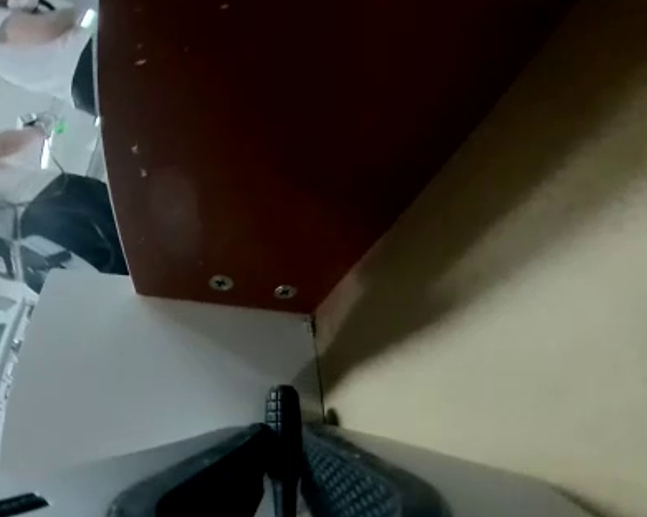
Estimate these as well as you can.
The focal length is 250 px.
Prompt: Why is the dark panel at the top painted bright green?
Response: It isn't green; it's dark reddish-brown.

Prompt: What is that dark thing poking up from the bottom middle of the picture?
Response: It looks like part of a black gripper, with a ridged, textured surface.

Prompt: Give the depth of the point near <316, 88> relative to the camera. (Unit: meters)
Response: 0.059

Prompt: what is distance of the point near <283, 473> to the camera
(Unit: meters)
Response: 0.084

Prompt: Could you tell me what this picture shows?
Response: A black gripper reaches toward a corner where a dark reddish-brown panel, a whitish surface and a pale yellowish surface meet, with a cluttered background at the upper left.

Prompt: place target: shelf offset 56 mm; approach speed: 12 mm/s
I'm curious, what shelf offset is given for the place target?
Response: 56 mm

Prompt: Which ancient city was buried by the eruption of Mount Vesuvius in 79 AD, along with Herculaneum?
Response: Pompeii was buried by that eruption.

